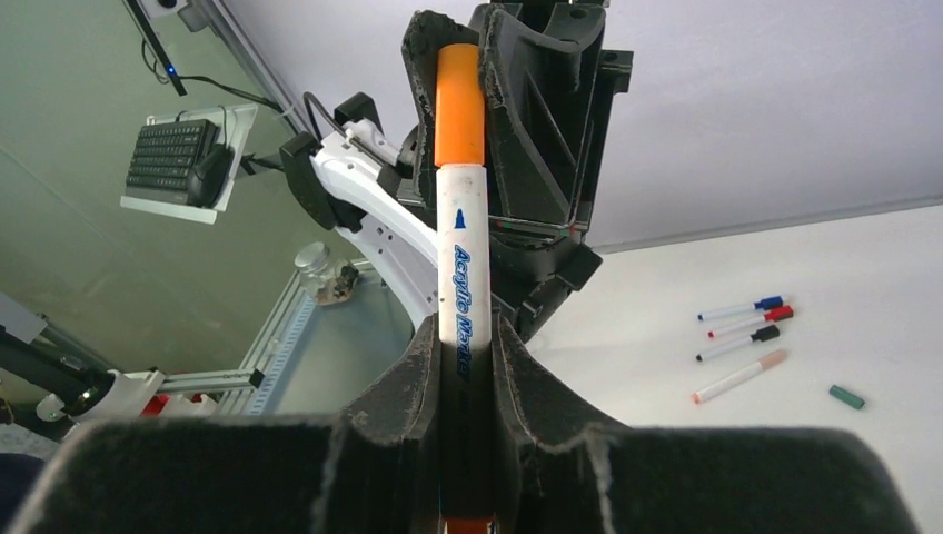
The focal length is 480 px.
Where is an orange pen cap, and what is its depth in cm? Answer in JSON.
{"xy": [459, 112], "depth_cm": 12.2}
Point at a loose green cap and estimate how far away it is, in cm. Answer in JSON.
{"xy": [847, 396], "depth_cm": 51.7}
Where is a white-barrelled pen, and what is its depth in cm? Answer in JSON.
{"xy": [459, 257], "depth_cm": 11.8}
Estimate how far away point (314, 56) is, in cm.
71.9
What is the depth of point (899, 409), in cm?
49.6
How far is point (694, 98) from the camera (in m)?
0.666
